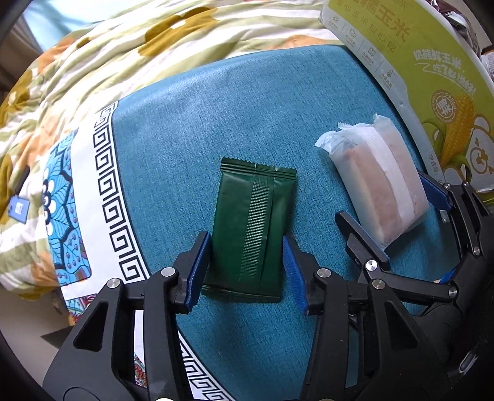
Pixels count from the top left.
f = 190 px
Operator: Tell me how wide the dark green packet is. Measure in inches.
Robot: Width-wise, the dark green packet comes in at 1.7 in.
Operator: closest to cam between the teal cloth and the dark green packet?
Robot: Checking the teal cloth against the dark green packet, the one with less depth is the dark green packet.
